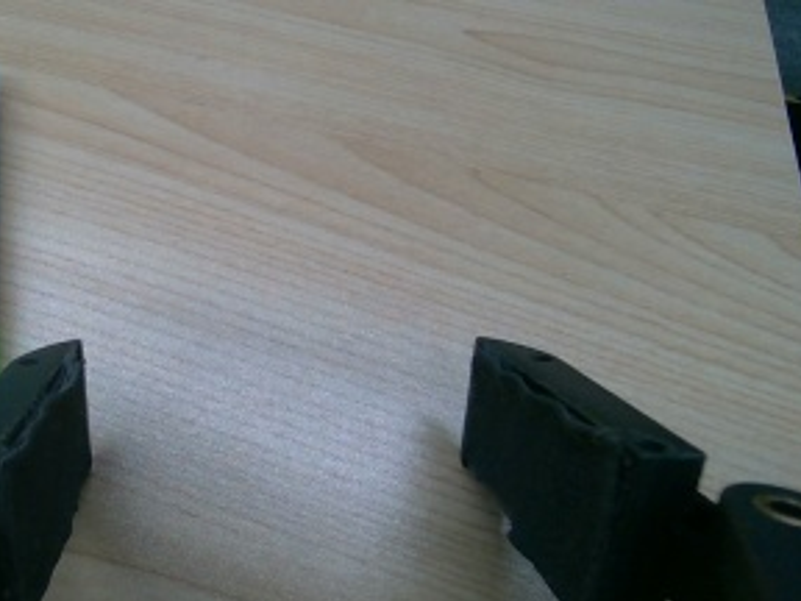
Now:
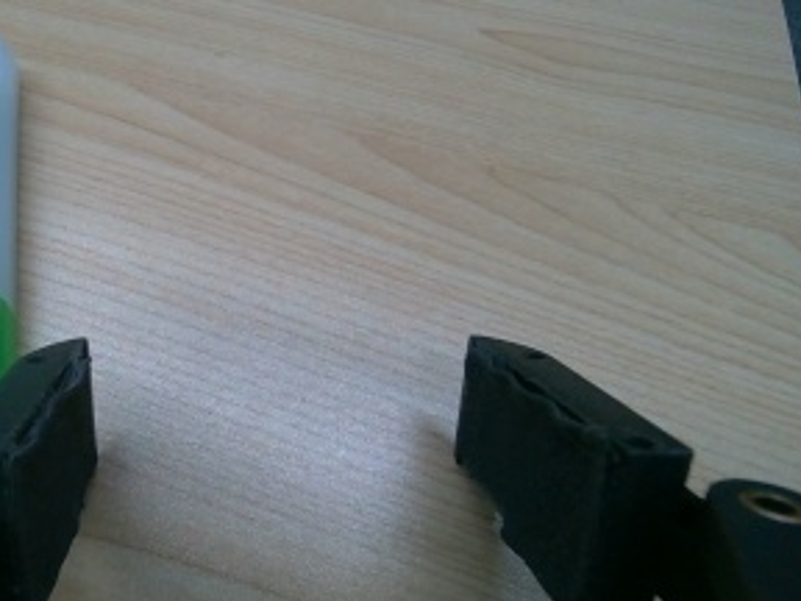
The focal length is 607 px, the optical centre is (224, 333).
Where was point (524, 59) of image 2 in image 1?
[508, 60]
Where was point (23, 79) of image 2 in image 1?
[3, 85]
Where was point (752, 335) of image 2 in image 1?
[737, 336]
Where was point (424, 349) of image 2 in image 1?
[409, 355]
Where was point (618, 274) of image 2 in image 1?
[604, 276]
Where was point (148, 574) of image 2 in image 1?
[132, 589]
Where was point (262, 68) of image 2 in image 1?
[245, 71]
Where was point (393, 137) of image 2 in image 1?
[377, 140]
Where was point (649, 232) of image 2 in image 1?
[634, 233]
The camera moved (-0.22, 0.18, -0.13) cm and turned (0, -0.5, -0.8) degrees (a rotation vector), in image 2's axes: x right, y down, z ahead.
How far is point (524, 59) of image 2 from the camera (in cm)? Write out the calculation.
In image 1: (508, 60)
Lens distortion: small
Corrected for the turn = (508, 60) rotated by (0, 0.5, 0.8) degrees = (518, 63)
Disparity in x = 518 - 524 = -6 px, too small to triangulate
Depth by eye ~ 16.5 cm
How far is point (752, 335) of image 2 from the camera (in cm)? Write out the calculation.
In image 1: (737, 336)
Lens distortion: small
Corrected for the turn = (737, 336) rotated by (0, 0.5, 0.8) degrees = (746, 343)
Disparity in y = 343 - 335 = 8 px, too small to triangulate
Depth by eye ~ 12.2 cm
